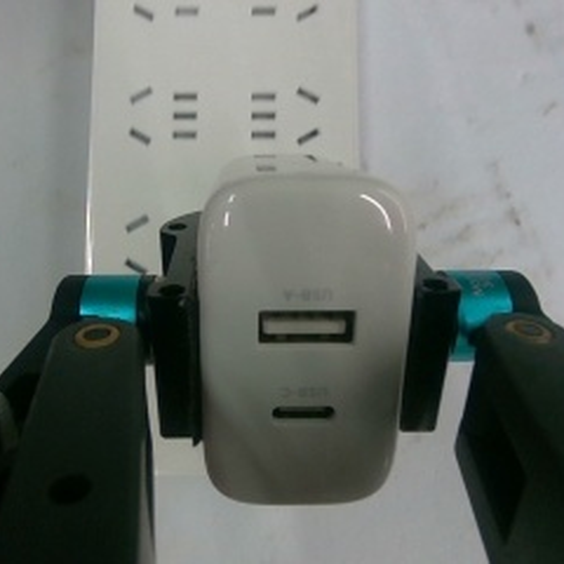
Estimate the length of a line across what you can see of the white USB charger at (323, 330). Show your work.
True size: about 3.3 cm
Endpoints: (203, 330), (407, 330)
Apparent size = 407 - 203 = 204 px
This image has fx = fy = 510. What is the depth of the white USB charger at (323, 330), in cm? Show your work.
Depth = focal length * true size / apparent size = 510 * 3.3 / 204 = 8.2 cm
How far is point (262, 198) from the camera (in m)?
0.078
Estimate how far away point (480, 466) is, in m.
0.074
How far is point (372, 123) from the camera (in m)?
0.192
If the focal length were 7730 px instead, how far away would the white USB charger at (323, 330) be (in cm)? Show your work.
Depth = focal length * true size / apparent size = 7730 * 3.3 / 204 = 125.0 cm
